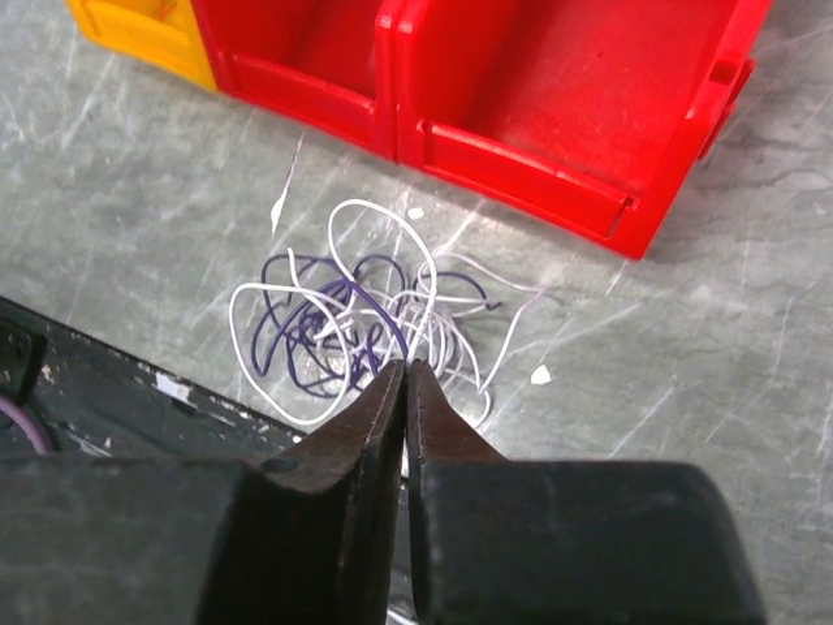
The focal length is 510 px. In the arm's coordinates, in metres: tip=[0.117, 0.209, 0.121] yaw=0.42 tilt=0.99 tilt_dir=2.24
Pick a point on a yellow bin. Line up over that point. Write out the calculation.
Yellow bin: pixel (158, 31)
Going straight down, the gripper lands at: (499, 362)
Offset right in the image ≈ -0.181 m
Offset up in the image ≈ 0.183 m
Image right, in the arm's axes = (cos(yaw), sin(yaw)) = (cos(0.42), sin(0.42)) = (0.913, 0.408)
Image up, in the arm's axes = (-sin(yaw), cos(yaw)) = (-0.408, 0.913)
Move = offset right × image right + offset up × image up = -0.181 × (0.913, 0.408) + 0.183 × (-0.408, 0.913) = (-0.240, 0.093) m
Goal = tip + move = (0.117, 0.209) + (-0.240, 0.093) = (-0.123, 0.302) m
Distance to move = √((-0.240)² + 0.093²) = 0.257 m
Lined up to begin with (within 0.02 m)? 0.257 ≥ 0.02, so no
